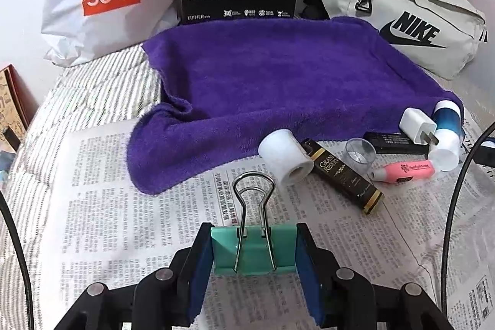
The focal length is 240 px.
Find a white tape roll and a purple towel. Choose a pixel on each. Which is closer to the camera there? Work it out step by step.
White tape roll: pixel (286, 155), depth ≈ 15.7 cm
Purple towel: pixel (277, 83), depth ≈ 24.2 cm
Compare the depths: 15.7 < 24.2
Closer: white tape roll
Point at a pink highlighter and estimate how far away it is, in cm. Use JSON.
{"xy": [402, 170], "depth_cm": 17.2}
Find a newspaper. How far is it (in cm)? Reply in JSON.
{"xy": [123, 179], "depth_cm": 16.5}
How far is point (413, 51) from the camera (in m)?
0.322
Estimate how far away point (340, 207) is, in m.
0.163
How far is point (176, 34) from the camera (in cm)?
25.9
